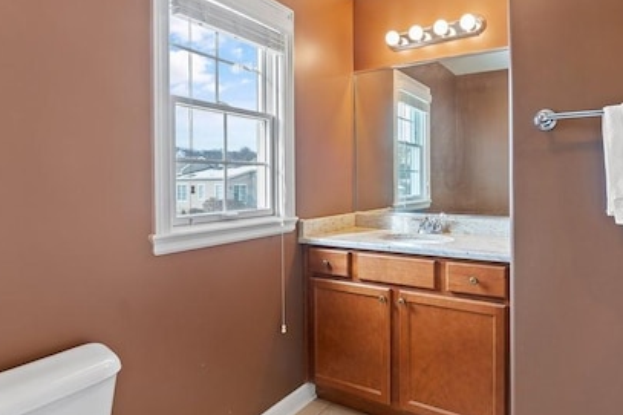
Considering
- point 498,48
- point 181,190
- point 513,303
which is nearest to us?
point 513,303

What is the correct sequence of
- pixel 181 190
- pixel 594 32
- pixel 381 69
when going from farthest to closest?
pixel 381 69 > pixel 181 190 > pixel 594 32

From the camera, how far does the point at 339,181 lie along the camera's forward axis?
8.33ft

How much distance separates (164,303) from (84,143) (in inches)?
25.2

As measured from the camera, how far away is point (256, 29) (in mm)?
1943

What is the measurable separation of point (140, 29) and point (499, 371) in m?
1.92

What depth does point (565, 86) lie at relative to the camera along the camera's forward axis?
4.00ft

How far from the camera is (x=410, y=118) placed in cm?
247

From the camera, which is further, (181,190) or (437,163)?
(437,163)

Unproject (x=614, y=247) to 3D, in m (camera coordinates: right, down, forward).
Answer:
(0.96, 0.13, 1.17)

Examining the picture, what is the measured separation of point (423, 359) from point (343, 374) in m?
0.47

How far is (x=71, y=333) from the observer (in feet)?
4.58

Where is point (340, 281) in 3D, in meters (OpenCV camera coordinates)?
(0.17, 0.38, 2.13)

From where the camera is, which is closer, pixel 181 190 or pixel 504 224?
pixel 181 190

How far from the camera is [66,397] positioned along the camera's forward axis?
3.80 ft

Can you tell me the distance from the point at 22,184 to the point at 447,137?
1.97m

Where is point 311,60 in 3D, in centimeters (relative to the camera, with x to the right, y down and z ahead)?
(1, -84, 229)

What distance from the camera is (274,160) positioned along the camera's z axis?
213 centimetres

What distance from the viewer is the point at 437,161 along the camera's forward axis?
2.39 meters

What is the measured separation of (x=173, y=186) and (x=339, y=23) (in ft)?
5.05

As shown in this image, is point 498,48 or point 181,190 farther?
point 498,48

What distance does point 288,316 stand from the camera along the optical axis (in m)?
2.21

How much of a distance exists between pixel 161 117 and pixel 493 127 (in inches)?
65.4
